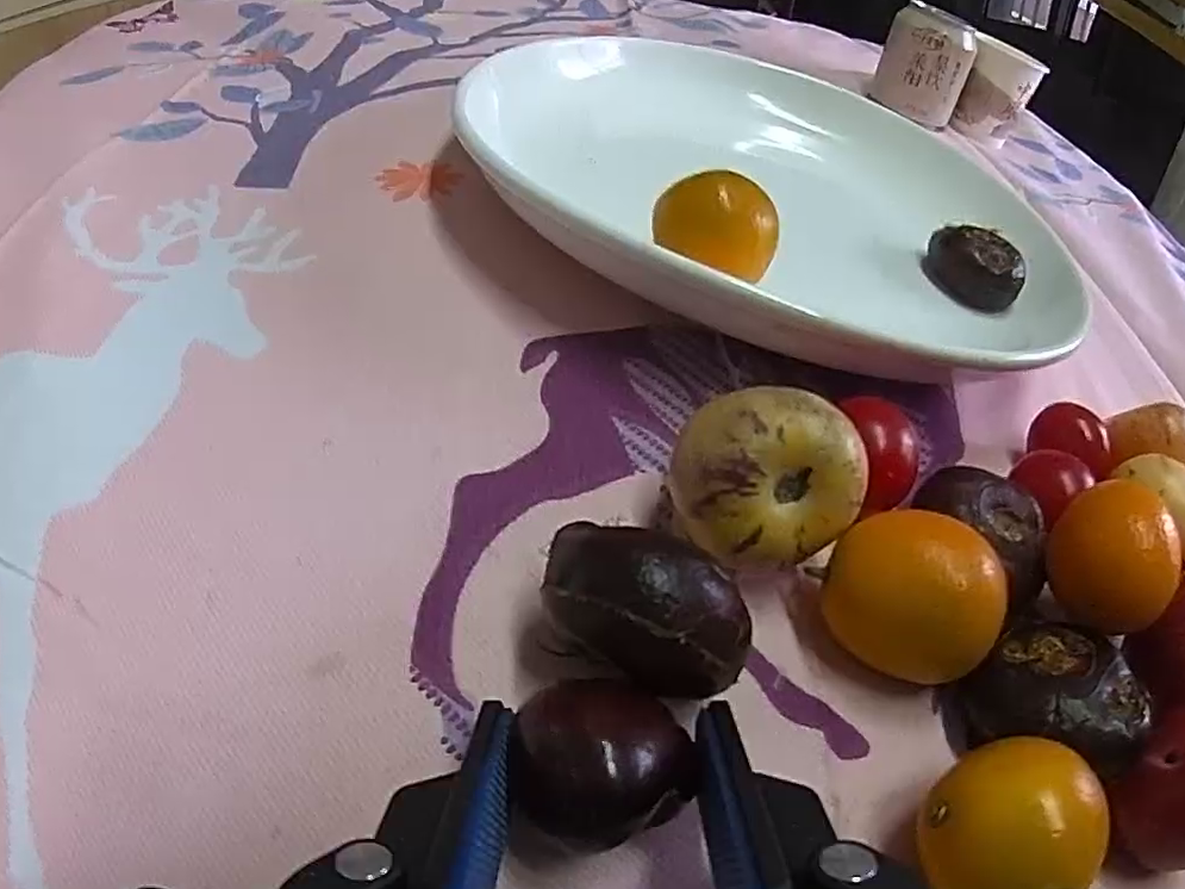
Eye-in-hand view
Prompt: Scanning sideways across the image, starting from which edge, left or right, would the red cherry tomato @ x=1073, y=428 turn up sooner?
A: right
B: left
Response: A: right

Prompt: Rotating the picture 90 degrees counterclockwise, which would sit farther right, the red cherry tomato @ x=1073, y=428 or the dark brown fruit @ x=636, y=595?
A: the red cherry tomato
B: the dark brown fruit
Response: B: the dark brown fruit

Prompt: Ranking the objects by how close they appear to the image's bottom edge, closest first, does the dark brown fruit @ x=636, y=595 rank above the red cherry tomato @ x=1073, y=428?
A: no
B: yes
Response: B: yes

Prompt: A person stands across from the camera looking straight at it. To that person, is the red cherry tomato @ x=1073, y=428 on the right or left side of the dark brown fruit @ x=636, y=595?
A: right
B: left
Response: B: left

